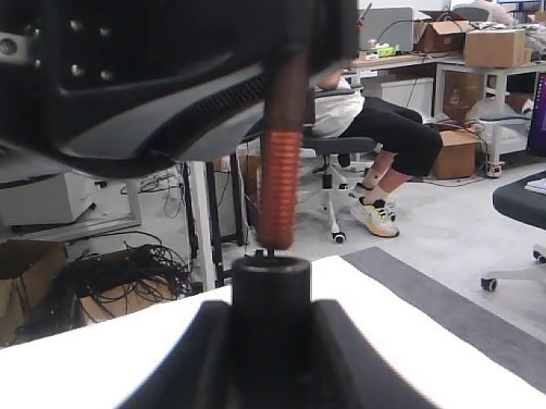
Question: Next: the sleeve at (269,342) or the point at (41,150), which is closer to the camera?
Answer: The sleeve at (269,342), I think.

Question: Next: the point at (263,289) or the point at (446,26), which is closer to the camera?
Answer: The point at (263,289), I think.

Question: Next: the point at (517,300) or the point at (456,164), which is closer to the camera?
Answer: The point at (517,300), I think.

